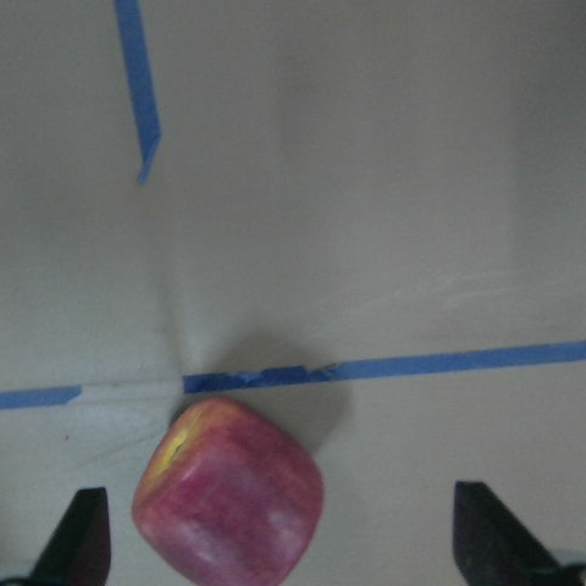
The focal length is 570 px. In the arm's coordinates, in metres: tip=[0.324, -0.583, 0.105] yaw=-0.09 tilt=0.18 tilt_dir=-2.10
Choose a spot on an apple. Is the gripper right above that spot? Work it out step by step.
Apple: pixel (228, 497)
Spot straight below the gripper: (278, 351)
Error right in the image ~ -0.020 m
Error up in the image ~ -0.036 m
Image right, in the arm's axes = (cos(yaw), sin(yaw)) = (cos(-0.09), sin(-0.09)) = (0.996, -0.090)
Image up, in the arm's axes = (-sin(yaw), cos(yaw)) = (0.090, 0.996)
Move = error right * image right + error up * image up = -0.020 * (0.996, -0.090) + (-0.036) * (0.090, 0.996) = (-0.023, -0.034) m
Target = tip + move = (0.324, -0.583) + (-0.023, -0.034) = (0.301, -0.617) m
Distance to move = sqrt((-0.023)**2 + (-0.034)**2) = 0.041 m
Lined up (within 0.02 m)? 0.041 >= 0.02, so no
